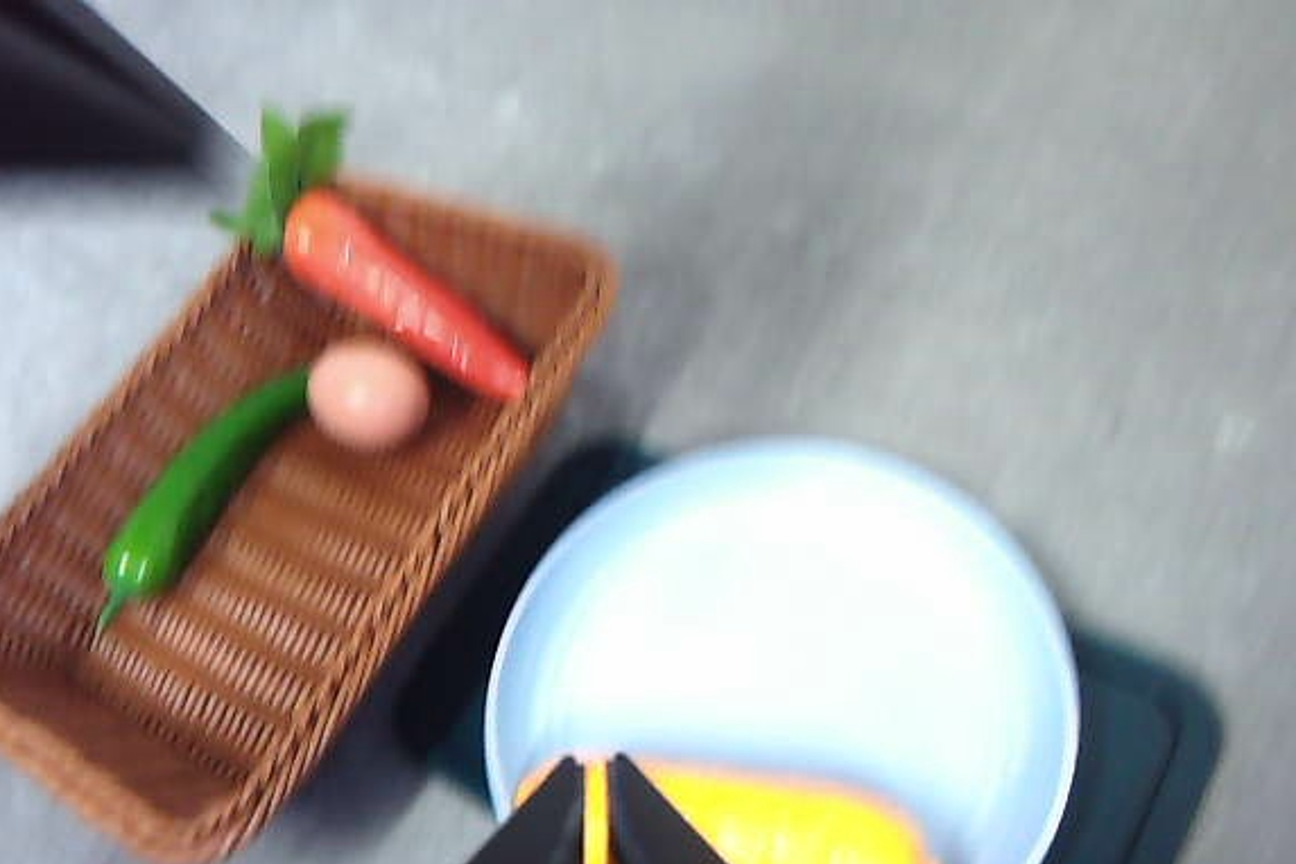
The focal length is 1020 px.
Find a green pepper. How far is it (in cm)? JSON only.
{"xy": [157, 541], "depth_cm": 43.3}
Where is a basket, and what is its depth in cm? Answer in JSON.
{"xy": [182, 722], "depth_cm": 41.9}
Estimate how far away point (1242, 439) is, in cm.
39.4
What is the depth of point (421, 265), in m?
0.491
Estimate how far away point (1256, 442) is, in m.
0.392
